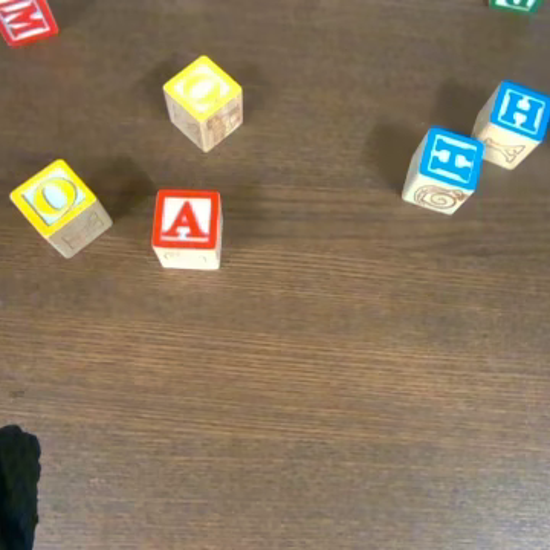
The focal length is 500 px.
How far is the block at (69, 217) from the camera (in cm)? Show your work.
Physical size ≈ 4.0 cm
Edges: (34, 176), (90, 241)
Apparent size = √((90 − 34)² + (241 − 176)²) = 86 px
Distance = focal length × physical size / apparent size = 500 × 4.0 / 86 = 23.3 cm
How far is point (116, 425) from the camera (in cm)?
23.6
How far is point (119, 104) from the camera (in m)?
0.29
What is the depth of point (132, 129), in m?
0.28
